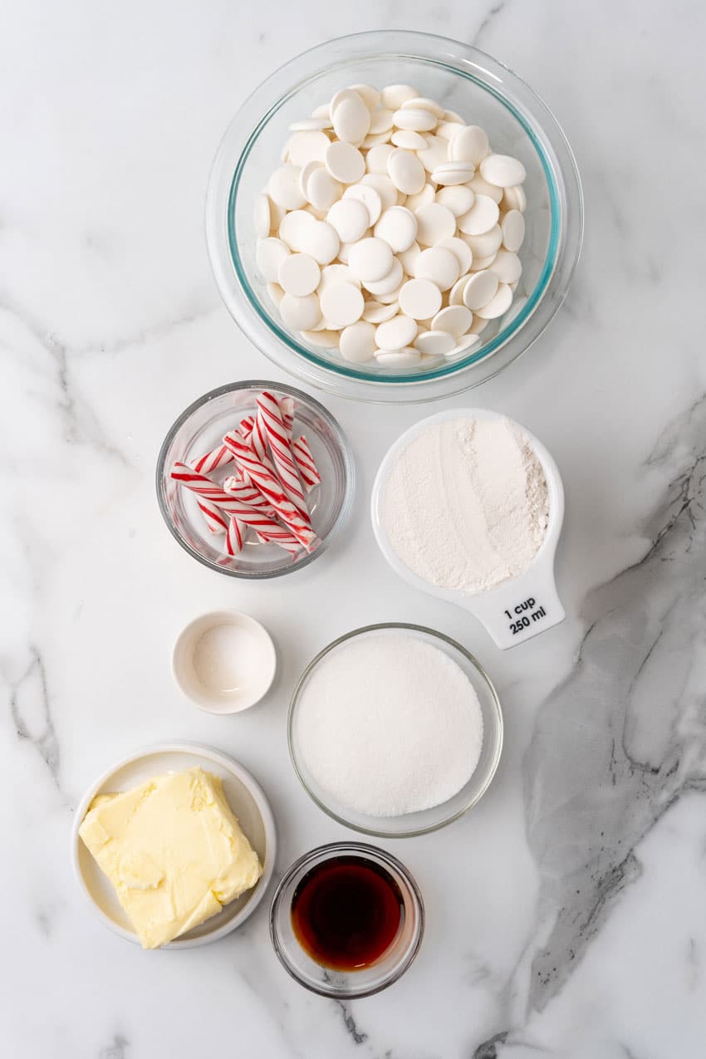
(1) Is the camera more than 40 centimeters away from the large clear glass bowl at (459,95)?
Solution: Yes
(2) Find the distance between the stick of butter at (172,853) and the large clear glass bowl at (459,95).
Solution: Roughly 40.4 centimeters
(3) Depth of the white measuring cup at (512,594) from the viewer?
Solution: Roughly 46.7 centimeters
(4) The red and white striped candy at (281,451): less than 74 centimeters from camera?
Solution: Yes
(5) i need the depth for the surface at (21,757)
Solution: Roughly 52.9 centimeters
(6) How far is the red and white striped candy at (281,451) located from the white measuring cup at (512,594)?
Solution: Roughly 13.1 centimeters
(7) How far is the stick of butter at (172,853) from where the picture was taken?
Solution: Roughly 49.1 centimeters
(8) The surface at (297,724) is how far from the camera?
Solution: Roughly 50.0 centimeters
